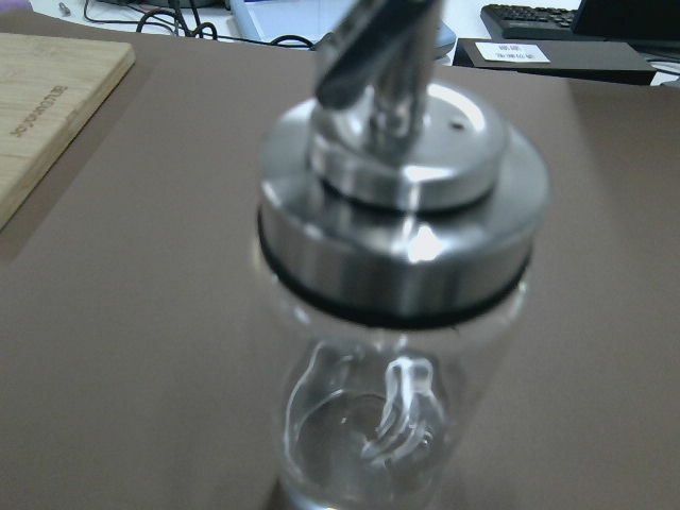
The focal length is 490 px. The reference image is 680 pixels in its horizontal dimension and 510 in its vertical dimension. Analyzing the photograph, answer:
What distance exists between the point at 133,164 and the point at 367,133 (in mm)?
268

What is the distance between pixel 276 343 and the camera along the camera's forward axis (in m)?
0.250

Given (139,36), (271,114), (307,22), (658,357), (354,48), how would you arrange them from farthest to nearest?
(307,22) > (139,36) > (271,114) > (658,357) > (354,48)

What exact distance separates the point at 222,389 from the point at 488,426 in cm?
12.4

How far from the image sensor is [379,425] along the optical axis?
18.5 cm

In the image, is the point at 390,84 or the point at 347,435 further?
the point at 347,435

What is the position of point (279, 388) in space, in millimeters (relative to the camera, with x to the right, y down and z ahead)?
(-29, 64, 231)

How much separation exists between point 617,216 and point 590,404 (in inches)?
6.14

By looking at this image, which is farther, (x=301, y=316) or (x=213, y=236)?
(x=213, y=236)

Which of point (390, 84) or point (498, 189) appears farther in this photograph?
point (498, 189)

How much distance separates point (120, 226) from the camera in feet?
0.984

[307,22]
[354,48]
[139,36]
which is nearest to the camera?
[354,48]

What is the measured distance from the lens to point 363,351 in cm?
17.2

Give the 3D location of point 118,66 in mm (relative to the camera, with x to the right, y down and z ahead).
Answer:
(-187, -157, 411)

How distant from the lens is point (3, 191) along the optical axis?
0.958 ft

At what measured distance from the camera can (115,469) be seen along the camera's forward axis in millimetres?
203

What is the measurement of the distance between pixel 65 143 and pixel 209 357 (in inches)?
8.30

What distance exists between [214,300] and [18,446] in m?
0.106

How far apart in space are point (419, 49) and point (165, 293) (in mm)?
211

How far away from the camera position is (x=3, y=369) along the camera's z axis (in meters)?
0.230

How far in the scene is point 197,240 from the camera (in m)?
0.296

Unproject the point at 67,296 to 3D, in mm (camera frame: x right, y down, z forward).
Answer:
(-146, 23, 262)

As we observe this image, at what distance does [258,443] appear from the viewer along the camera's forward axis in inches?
8.43
